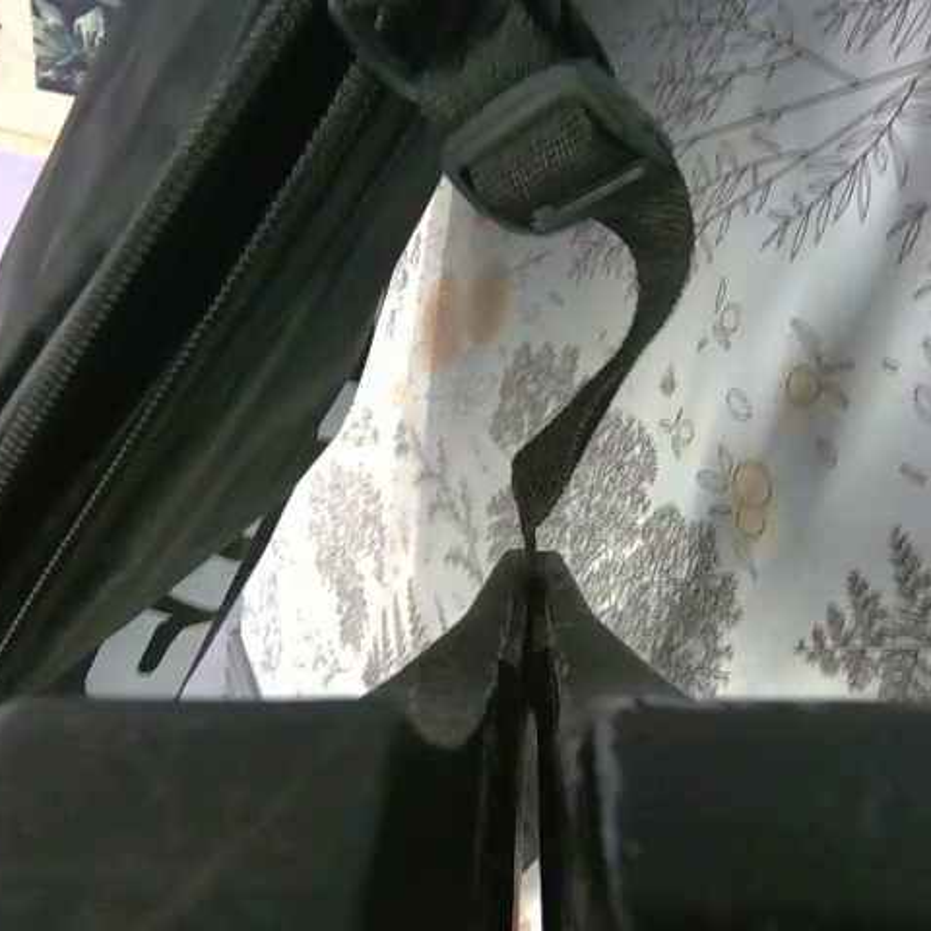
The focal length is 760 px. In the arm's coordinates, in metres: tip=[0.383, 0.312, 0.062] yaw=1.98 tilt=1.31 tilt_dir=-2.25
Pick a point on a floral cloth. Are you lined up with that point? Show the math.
Floral cloth: pixel (864, 480)
Going straight down, the gripper lands at: (709, 573)
Gap right in the image ≈ 0.042 m
Gap up in the image ≈ 0.016 m
Image right, in the arm's axes = (cos(yaw), sin(yaw)) = (cos(1.98), sin(1.98)) = (-0.398, 0.917)
Image up, in the arm's axes = (-sin(yaw), cos(yaw)) = (-0.917, -0.398)
Move = gap right × image right + gap up × image up = 0.042 × (-0.398, 0.917) + 0.016 × (-0.917, -0.398) = (-0.031, 0.032) m
Target = tip + move = (0.383, 0.312) + (-0.031, 0.032) = (0.352, 0.344) m
Length of the move = √((-0.031)² + 0.032²) = 0.045 m
Lined up (within 0.02 m)? 0.045 ≥ 0.02, so no
